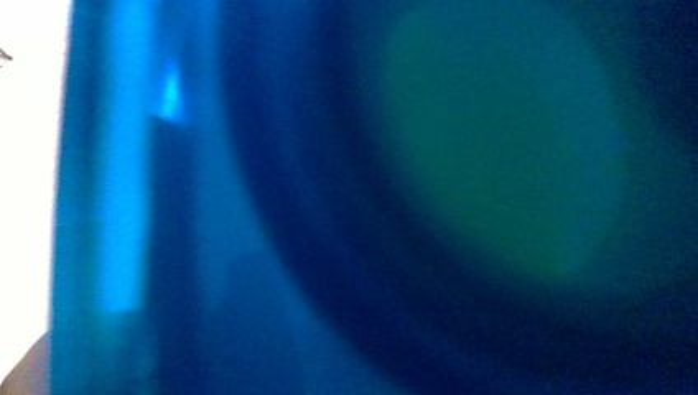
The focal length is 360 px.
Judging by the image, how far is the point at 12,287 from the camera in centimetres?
20.8

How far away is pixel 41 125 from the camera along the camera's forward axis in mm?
240

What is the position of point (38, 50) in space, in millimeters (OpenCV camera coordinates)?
(-227, -108, 259)

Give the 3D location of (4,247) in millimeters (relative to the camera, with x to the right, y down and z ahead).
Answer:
(-210, 30, 216)

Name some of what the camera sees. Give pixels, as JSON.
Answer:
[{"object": "blue cap", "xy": [371, 198]}]

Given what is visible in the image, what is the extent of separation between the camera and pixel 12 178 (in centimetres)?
23.0

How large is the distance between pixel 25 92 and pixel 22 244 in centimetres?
11.1

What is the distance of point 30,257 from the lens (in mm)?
213

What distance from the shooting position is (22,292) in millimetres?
207

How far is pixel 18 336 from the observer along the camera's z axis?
0.200m

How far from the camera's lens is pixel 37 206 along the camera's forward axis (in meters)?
0.222

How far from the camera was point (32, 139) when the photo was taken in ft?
0.778
